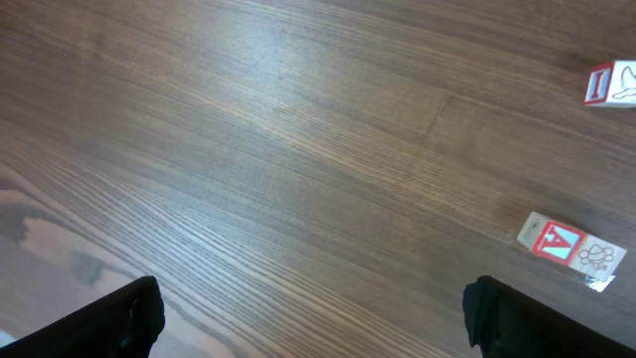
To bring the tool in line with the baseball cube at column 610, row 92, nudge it right.
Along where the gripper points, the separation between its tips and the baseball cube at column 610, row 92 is 16.7 cm.
